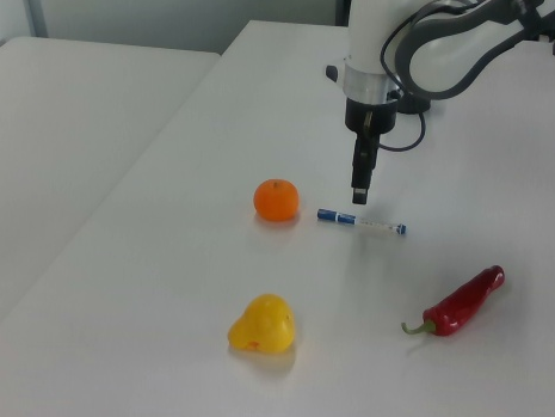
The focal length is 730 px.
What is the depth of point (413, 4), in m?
0.954
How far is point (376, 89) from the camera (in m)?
1.015
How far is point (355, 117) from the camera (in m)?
1.063
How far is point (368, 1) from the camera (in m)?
0.953
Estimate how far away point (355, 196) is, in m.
1.126
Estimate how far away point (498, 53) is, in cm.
86.4
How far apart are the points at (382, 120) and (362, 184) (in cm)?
9.9
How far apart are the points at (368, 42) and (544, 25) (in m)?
0.224
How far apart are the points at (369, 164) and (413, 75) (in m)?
0.189
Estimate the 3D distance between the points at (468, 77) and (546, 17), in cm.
10.5
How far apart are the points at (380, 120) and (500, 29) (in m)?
0.239
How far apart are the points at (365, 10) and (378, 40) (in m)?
0.043
